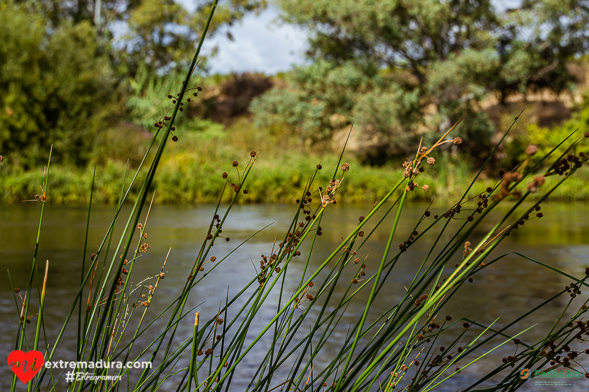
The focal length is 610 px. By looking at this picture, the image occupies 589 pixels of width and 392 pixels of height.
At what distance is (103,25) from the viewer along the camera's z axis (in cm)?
3012

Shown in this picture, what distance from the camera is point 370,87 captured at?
2045 centimetres

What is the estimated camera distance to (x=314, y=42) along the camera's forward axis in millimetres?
20844

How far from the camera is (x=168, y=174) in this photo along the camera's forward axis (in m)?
14.8

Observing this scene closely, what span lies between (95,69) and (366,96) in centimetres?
909

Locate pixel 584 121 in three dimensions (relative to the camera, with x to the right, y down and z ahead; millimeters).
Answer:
(8861, -2288, 18578)

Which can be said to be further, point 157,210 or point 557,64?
point 557,64

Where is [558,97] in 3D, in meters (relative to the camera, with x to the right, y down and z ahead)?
(10.38, -3.86, 23.86)

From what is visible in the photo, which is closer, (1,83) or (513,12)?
(1,83)

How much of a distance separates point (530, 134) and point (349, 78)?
6.68 m

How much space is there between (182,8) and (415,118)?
13.6 meters

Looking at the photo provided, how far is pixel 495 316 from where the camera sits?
381 centimetres

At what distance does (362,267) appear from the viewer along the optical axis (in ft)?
5.42

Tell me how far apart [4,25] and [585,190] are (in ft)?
53.0

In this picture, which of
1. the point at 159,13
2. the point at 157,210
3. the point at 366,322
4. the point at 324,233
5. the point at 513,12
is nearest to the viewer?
the point at 366,322

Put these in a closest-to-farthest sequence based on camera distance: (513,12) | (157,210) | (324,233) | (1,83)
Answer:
(324,233) < (157,210) < (1,83) < (513,12)

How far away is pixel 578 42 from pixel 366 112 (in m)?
7.29

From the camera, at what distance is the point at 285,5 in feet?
65.0

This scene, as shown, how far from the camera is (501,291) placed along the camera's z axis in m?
4.64

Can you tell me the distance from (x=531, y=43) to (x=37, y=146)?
15244mm

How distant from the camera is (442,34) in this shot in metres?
19.9

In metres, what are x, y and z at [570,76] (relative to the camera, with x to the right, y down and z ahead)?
(9.41, -4.08, 20.75)

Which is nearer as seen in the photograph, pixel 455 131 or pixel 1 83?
pixel 1 83
